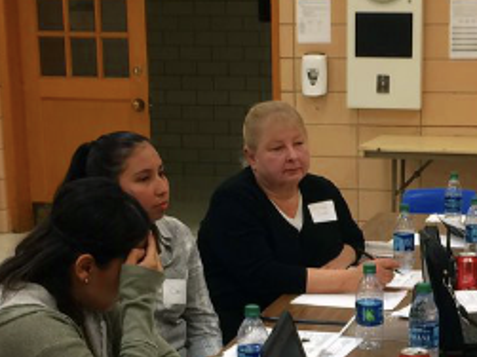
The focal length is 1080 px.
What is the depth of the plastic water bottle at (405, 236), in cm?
403.9
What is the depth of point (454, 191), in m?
5.02
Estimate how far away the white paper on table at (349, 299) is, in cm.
352.3
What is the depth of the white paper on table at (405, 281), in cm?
374.8
